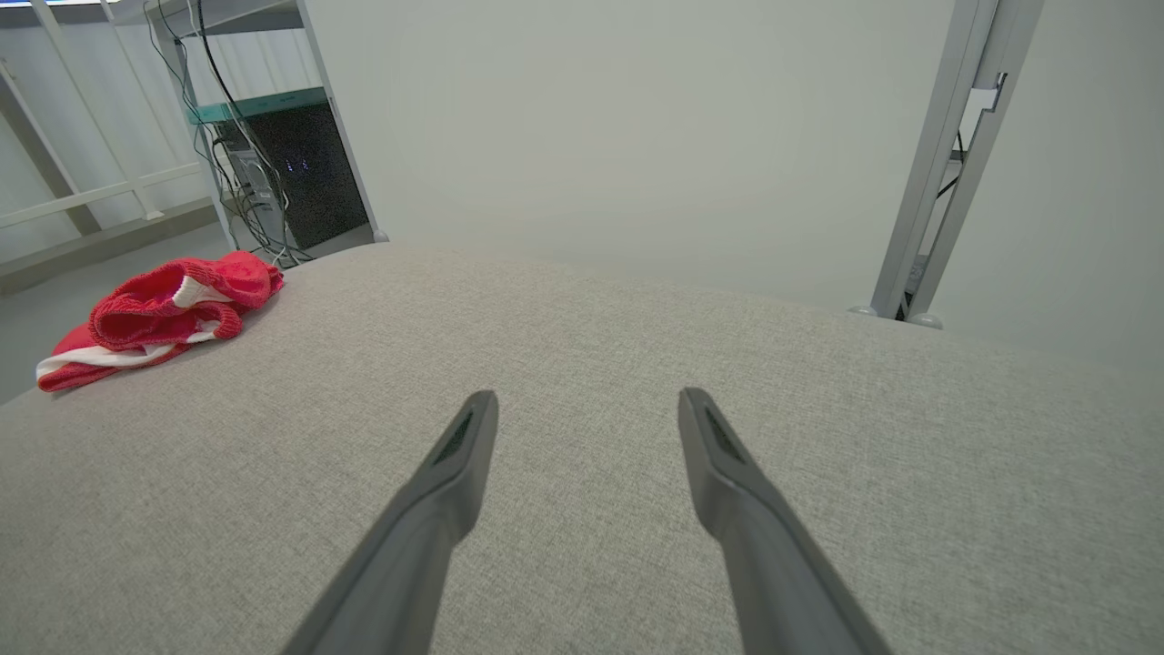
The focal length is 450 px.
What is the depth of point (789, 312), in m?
0.334
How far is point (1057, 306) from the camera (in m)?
0.472
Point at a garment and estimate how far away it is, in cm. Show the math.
Position in the image: (159, 315)
Edges: (140, 274), (170, 358)
Size in pixels = √((170 − 140)² + (358 − 274)²) = 89 px
Actual size ≈ 6.6 cm
Distance = focal length × actual size / size in pixels = 450 × 6.6 / 89 = 33.4 cm
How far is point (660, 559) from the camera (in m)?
0.167
